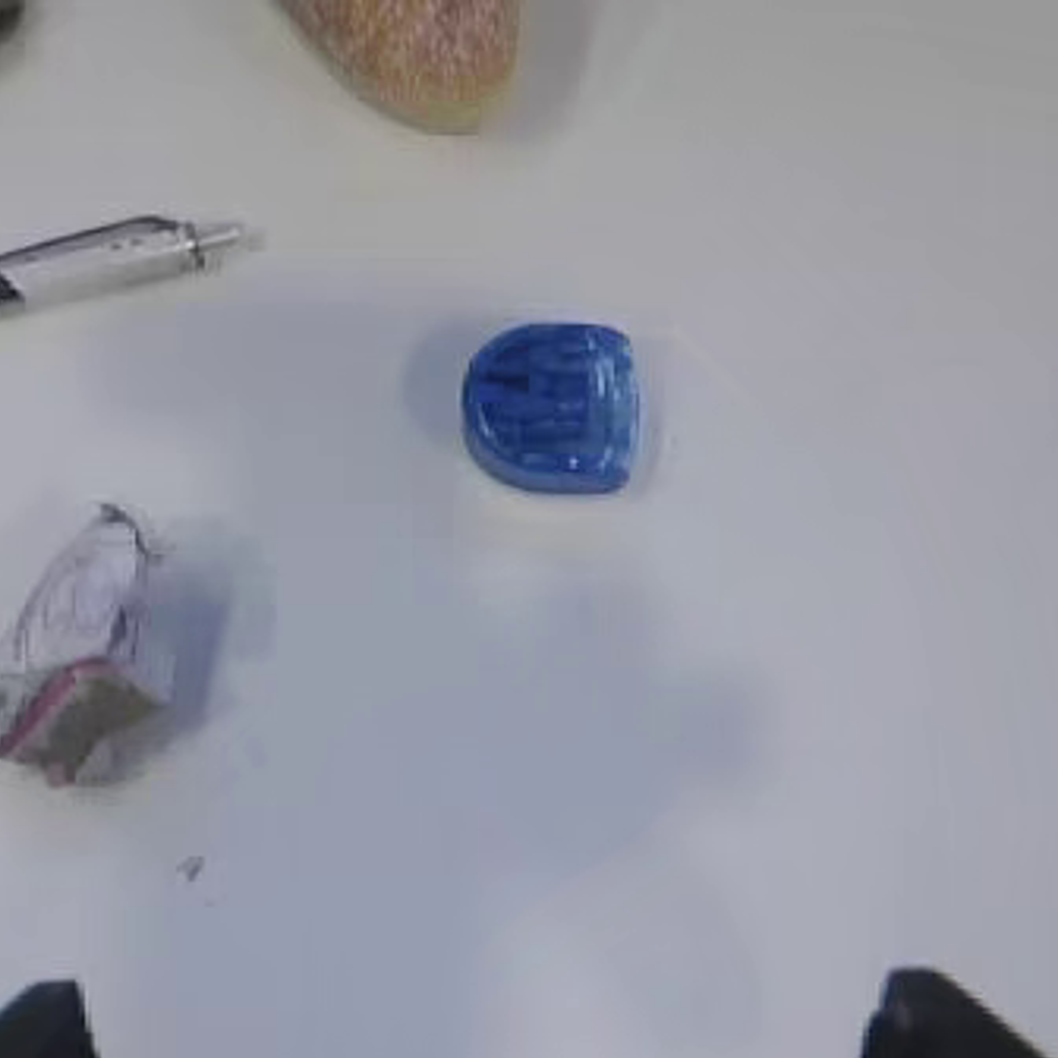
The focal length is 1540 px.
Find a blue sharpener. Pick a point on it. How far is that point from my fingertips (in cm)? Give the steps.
Where the fingertips would meet: at (470, 1018), depth ≈ 12.1 cm
Blue sharpener: at (558, 407), depth ≈ 34.4 cm
Ahead = object depth − fingertip depth = 34.4 − 12.1 = 22.3 cm
Right of the fingertips ≈ 1.8 cm
Down from the fingertips ≈ -8.9 cm
Distance = √(ahead² + right² + down²) = √(22.3² + 1.8² + (-8.9)²) = 24.1 cm
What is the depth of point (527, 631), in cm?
35.3
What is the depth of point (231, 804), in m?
0.35
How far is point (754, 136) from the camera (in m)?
0.38
